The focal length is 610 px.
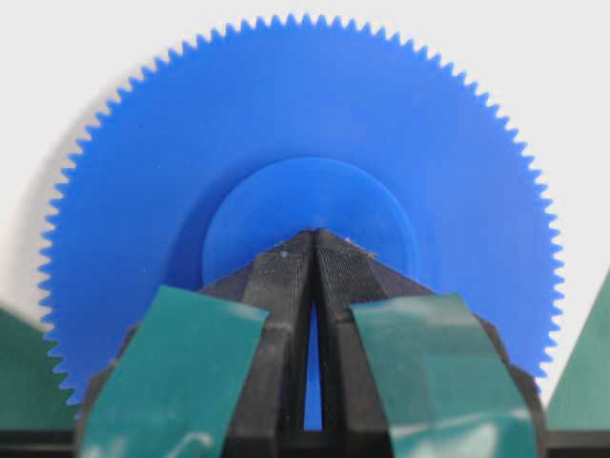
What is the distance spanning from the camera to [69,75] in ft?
0.56

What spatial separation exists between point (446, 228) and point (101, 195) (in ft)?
0.30

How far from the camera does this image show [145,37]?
17.3 centimetres

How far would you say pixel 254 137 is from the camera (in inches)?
6.38

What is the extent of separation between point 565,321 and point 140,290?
0.393ft

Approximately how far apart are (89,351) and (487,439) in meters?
0.12

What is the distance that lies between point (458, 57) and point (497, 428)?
5.32 inches

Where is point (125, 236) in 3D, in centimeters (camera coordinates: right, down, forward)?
(-4.5, 0.3, 16.0)

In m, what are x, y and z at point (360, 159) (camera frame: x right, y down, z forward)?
(0.018, -0.017, 0.163)

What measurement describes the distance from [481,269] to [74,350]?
0.11 m

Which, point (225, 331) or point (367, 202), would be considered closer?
point (225, 331)

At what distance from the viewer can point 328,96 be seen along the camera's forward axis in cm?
16.3

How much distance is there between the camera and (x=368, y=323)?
0.272ft

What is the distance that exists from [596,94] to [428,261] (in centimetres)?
7.4

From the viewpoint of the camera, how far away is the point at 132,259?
16.0 cm

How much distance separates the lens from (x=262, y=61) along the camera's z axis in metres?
0.16

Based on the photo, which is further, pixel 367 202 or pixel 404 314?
pixel 367 202

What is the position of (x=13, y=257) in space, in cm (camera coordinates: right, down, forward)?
(-7.8, 0.9, 16.7)

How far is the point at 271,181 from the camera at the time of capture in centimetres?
16.1

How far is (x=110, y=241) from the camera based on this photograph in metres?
0.16
